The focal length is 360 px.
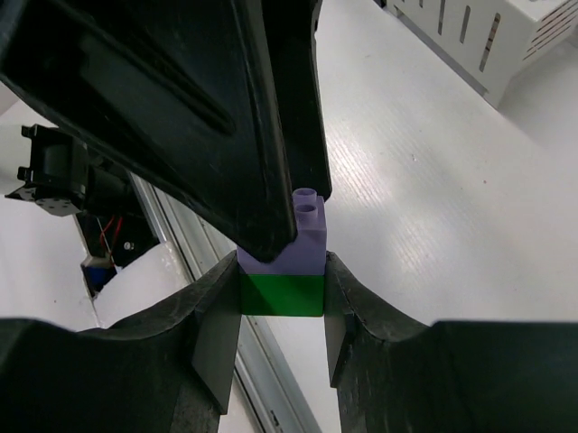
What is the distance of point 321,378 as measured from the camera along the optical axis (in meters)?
0.37

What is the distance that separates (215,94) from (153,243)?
422mm

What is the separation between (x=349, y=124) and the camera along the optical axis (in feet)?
1.39

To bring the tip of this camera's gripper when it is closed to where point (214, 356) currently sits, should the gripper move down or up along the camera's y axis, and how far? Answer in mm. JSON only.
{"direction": "down", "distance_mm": 19}

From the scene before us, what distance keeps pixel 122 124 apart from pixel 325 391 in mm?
354

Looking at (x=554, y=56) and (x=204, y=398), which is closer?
(x=204, y=398)

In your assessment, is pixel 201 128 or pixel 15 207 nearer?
pixel 201 128

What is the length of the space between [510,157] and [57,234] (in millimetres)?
613

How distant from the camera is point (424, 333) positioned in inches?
1.51

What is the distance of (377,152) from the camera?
404 mm

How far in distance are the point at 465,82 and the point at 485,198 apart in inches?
5.26

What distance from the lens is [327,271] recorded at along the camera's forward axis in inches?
4.76

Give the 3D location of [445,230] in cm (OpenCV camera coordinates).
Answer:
(15.3, 1.7, 36.4)

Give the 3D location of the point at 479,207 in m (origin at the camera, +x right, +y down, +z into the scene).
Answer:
(0.185, -0.007, 0.358)

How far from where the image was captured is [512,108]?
368 mm

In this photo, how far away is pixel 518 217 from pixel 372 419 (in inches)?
13.80

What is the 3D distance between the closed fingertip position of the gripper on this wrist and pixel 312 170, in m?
0.04

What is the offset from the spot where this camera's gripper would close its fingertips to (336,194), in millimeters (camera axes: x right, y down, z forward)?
(51, -42, 260)

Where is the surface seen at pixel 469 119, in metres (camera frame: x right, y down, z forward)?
(0.186, -0.102, 0.380)

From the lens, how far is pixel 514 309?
1.082ft

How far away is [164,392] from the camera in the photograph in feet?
0.21

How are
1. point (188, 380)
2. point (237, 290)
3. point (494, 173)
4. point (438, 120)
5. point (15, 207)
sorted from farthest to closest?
point (15, 207), point (438, 120), point (494, 173), point (237, 290), point (188, 380)

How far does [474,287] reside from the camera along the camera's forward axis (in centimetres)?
34.4

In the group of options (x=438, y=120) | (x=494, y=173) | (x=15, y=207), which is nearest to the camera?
(x=494, y=173)

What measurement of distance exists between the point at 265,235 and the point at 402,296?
303 mm

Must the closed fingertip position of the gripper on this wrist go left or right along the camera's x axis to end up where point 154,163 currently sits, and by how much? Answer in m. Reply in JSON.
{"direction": "left", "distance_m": 0.031}

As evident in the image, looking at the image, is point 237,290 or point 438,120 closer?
point 237,290
